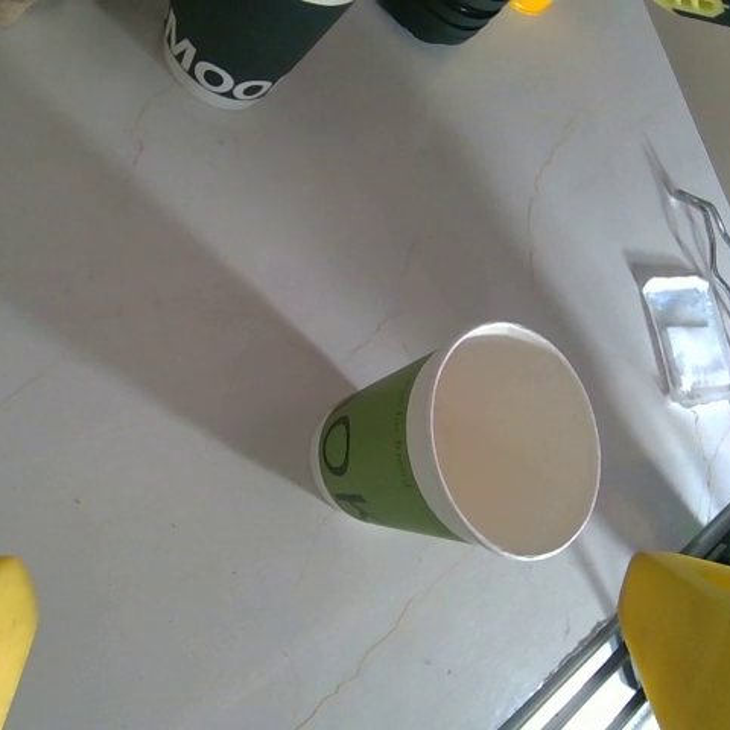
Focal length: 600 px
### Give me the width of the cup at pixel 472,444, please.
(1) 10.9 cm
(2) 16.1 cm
(1)

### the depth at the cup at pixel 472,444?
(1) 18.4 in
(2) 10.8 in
(2)

